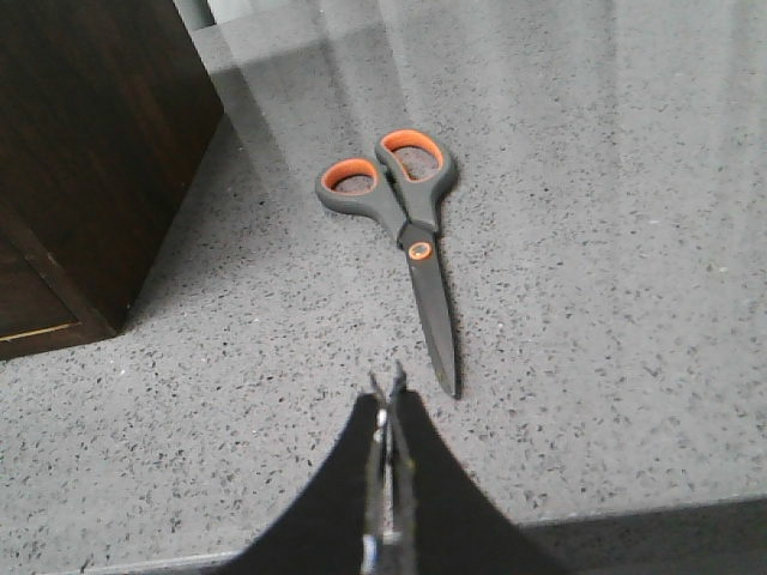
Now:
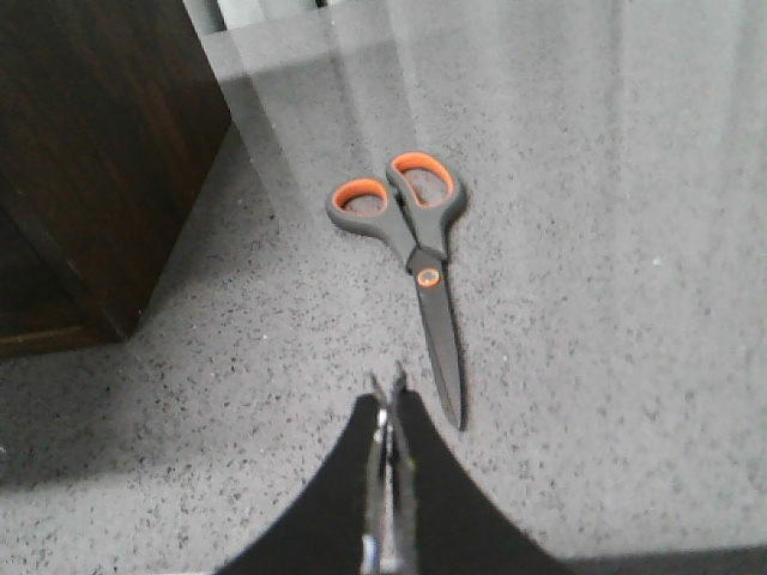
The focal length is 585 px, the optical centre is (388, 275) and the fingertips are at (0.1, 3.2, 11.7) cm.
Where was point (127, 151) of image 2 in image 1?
[112, 142]
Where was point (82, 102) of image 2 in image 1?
[62, 93]
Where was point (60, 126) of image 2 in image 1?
[38, 118]
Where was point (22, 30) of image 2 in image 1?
out of view
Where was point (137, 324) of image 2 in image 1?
[127, 316]
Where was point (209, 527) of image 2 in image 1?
[201, 510]
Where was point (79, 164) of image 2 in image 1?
[60, 156]
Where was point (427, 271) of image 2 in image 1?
[418, 244]
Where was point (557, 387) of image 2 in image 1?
[555, 351]
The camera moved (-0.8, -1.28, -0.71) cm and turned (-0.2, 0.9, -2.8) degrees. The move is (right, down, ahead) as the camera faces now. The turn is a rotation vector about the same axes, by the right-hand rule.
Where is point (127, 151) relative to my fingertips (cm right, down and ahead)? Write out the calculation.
Match in image 1: (112, 142)
Lens distortion: small
Corrected for the turn = (112, 142) rotated by (0.2, -0.9, 2.8) degrees = (107, 125)
Parallax in y = 125 - 151 = -26 px
Pixels from centre = 125 - 275 = -150 px
Depth = (focal length · move down - pixels from centre · move ahead) / parallax = (585 · (-1.28) - (-150) · (-0.71)) / (-26) = (-748.8 - 106.5) / (-26) = -855.3 / (-26) = 32.9 cm
Right of the camera ≈ -14.5 cm
Down from the camera ≈ -6.9 cm
From the fingertips = (right, down, depth) - fingertips = (-14.5, -6.9, 32.9) - (0.1, 3.2, 11.7) = (-14.6, -10.1, 21.2) cm
If I closed now, would that point be between the fingertips? no
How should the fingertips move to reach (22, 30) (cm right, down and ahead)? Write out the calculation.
Match in image 1: out of view, so can't triangulate
Estimated depth ≈ 25.6 cm
Right of the camera ≈ -15.9 cm
Down from the camera ≈ -10.6 cm
From the fingertips = (right, down, depth) - fingertips = (-15.9, -10.6, 25.6) - (0.1, 3.2, 11.7) = (-16.0, -13.8, 13.9) cm
If I closed now, would that point be between the fingertips? no
